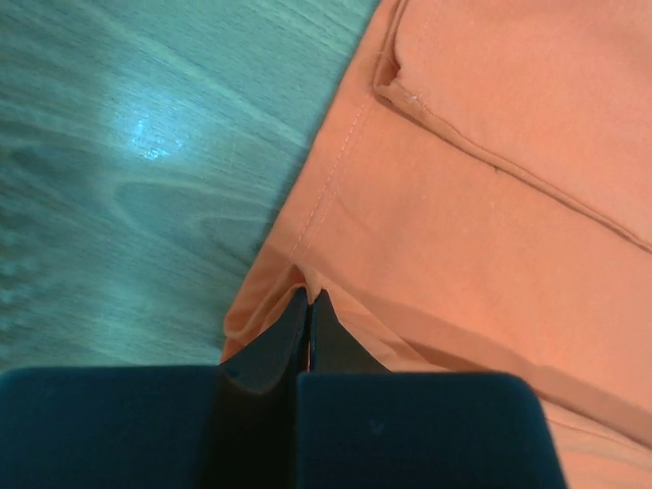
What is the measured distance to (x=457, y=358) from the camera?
20.9cm

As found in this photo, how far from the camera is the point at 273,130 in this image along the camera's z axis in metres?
0.166

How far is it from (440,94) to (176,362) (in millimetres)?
168

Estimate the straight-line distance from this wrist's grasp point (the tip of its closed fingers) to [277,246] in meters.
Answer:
0.034

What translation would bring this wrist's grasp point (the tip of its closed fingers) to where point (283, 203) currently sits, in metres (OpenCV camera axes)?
(-0.014, -0.037, 0.023)

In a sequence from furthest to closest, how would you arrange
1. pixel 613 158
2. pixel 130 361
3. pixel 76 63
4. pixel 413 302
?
pixel 613 158 → pixel 413 302 → pixel 130 361 → pixel 76 63

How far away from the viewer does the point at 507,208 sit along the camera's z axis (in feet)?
0.669

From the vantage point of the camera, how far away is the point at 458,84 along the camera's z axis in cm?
18.4

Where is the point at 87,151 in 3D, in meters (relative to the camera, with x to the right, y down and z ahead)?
(-0.091, -0.037, 0.149)

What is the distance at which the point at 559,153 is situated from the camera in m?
0.205

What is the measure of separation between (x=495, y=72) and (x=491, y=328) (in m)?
0.129

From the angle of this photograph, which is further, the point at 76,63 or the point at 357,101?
the point at 357,101

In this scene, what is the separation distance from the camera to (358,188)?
0.181 meters

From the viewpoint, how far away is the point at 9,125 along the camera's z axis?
14.1cm

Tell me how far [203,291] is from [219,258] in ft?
0.053

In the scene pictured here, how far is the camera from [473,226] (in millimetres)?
200

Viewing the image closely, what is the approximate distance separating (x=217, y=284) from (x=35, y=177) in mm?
78

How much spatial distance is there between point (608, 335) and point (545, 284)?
62 millimetres

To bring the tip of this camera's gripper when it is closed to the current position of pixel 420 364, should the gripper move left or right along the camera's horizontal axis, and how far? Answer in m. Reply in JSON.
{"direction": "right", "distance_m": 0.053}

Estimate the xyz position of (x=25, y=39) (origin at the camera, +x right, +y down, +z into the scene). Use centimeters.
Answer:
(-10.6, -7.4, 13.8)

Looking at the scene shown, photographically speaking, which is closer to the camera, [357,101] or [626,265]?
[357,101]

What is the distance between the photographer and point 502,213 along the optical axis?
20.4cm

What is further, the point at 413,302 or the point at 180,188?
the point at 413,302

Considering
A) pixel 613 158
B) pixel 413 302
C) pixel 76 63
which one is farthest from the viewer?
pixel 613 158

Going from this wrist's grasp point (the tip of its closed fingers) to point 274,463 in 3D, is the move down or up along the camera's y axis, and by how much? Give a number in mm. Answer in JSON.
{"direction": "down", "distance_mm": 17}

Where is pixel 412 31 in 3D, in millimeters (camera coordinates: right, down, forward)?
(37, -96, 174)

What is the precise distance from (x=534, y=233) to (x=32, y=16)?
0.776 feet
